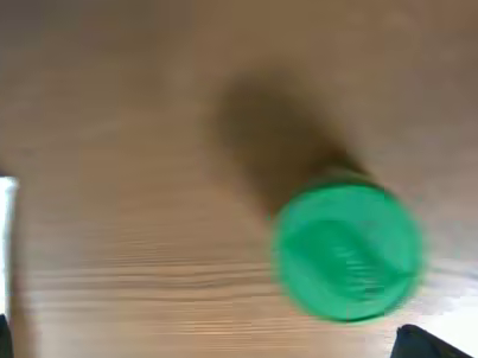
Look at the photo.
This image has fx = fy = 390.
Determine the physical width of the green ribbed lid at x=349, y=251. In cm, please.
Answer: 6.2cm
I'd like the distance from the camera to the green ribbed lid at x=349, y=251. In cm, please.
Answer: 16.7cm
